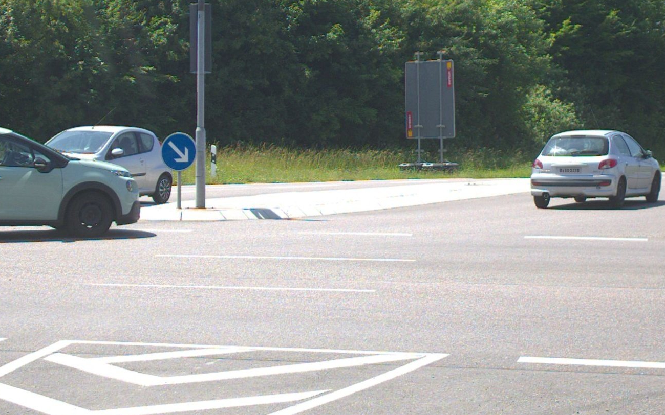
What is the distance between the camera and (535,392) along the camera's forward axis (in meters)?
10.8

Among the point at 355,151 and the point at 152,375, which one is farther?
the point at 355,151

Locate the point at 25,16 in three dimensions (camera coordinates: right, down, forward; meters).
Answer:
(-10.35, -6.40, 58.79)

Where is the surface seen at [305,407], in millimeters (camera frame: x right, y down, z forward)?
(-158, 1157, 10216)

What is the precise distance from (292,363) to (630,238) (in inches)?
475

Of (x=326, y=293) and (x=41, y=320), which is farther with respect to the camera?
(x=326, y=293)

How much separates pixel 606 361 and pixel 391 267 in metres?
7.17

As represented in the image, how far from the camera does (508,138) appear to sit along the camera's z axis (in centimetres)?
7536

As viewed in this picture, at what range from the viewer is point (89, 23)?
5852cm

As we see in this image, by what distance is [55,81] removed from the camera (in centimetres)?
5777

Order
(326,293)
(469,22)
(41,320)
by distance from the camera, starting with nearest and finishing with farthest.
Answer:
(41,320), (326,293), (469,22)

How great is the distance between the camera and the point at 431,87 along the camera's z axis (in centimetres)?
6257

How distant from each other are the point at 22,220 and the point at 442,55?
4789cm

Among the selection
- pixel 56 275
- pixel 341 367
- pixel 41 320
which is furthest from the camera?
pixel 56 275

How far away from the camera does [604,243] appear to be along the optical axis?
892 inches

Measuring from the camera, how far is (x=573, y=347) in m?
13.0

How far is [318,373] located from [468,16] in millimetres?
60658

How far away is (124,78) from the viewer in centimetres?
5832

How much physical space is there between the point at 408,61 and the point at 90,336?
55.2m

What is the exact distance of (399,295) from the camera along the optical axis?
16.3m

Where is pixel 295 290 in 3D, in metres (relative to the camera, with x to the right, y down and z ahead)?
(-0.35, 0.78, 16.80)

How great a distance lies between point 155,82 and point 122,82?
1.21m
